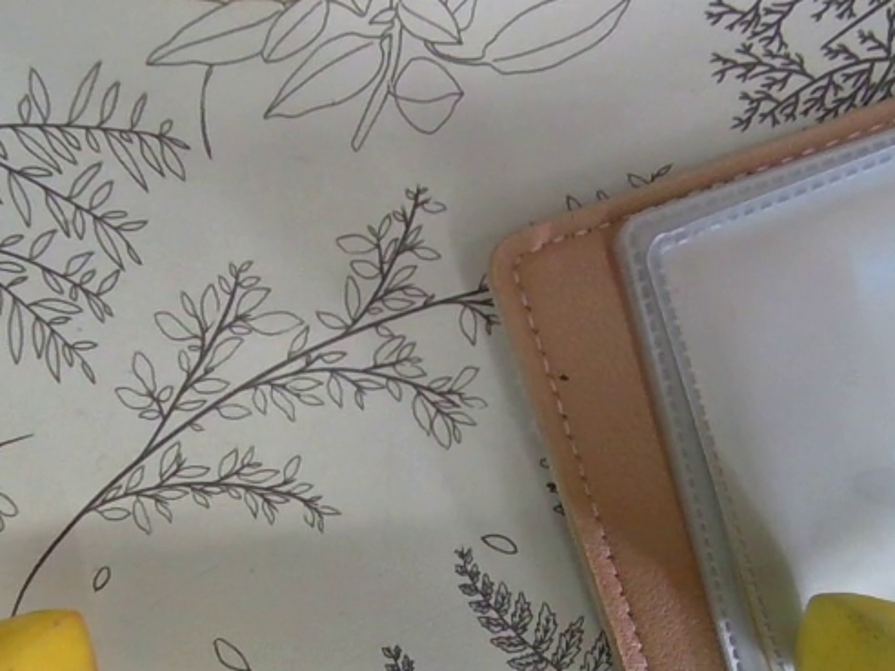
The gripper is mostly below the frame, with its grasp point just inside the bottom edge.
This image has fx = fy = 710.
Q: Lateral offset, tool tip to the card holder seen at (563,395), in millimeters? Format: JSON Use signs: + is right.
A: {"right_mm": 16}
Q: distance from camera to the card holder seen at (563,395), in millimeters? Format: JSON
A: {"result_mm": 98}
